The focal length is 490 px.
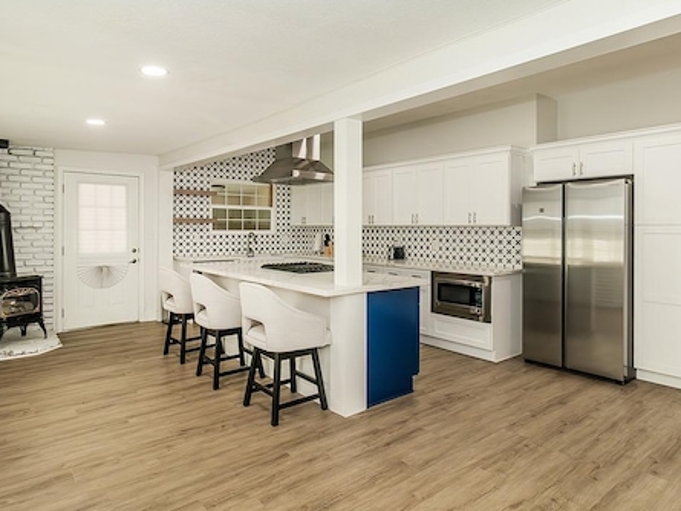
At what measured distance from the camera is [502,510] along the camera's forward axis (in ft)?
7.70

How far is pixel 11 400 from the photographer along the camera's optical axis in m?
3.84

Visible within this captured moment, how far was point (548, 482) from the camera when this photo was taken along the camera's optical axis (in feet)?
8.50

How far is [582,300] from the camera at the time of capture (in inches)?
172

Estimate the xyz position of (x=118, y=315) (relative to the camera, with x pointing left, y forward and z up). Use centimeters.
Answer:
(306, 686, -83)

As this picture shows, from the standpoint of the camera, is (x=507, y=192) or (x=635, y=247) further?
(x=507, y=192)

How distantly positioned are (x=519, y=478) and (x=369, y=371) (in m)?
1.28

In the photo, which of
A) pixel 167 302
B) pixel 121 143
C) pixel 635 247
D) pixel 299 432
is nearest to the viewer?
pixel 299 432

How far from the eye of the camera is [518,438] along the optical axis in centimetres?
312

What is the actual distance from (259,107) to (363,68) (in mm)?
1294

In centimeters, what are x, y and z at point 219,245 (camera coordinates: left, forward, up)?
(181, 742, 15)

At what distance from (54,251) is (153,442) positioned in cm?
427

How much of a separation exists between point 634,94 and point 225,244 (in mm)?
5495

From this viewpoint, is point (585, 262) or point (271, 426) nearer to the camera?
point (271, 426)

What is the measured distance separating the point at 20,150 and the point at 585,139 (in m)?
6.37

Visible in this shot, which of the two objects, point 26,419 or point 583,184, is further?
point 583,184

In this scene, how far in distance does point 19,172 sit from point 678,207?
7016 mm

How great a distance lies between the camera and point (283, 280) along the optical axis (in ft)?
12.7

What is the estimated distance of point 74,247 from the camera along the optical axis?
21.2 feet

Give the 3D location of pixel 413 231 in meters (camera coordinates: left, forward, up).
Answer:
(-0.96, 6.42, 0.31)

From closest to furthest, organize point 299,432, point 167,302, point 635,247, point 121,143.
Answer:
point 299,432, point 635,247, point 167,302, point 121,143

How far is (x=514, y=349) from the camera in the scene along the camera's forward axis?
5.10m

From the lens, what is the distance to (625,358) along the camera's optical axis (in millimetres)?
4143
